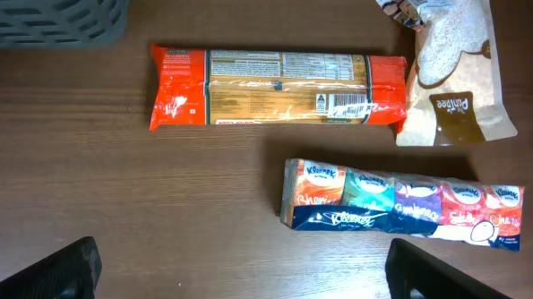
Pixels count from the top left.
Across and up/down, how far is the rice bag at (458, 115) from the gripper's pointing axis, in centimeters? 27 centimeters right and 4 centimeters down
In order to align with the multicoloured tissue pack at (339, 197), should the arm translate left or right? right
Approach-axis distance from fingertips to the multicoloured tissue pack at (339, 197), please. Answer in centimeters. 17 centimeters
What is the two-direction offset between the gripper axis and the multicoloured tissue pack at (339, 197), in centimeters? 9 centimeters right and 10 centimeters down
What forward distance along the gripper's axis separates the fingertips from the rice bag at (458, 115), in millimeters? 275 millimeters
